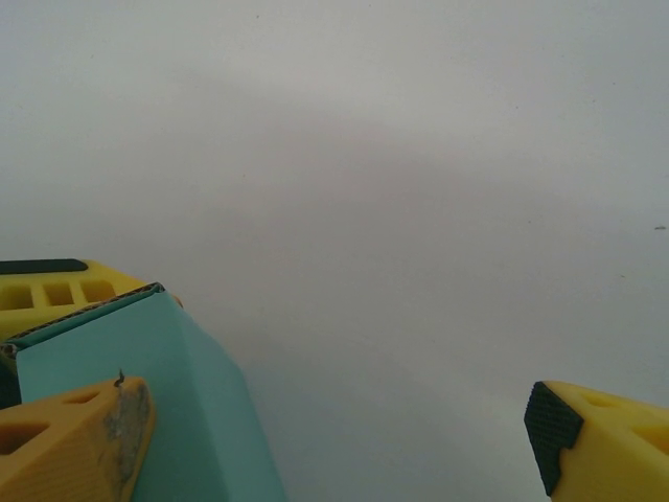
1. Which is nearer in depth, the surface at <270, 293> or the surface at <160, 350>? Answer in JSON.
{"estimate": "surface at <160, 350>"}
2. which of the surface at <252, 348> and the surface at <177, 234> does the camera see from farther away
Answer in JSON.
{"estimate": "surface at <177, 234>"}
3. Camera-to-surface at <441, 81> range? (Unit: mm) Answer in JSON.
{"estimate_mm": 229}
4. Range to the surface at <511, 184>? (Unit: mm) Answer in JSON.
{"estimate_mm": 199}
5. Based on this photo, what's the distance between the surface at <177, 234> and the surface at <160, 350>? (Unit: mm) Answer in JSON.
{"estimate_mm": 140}
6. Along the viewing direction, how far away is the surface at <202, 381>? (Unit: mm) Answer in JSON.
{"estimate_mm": 106}
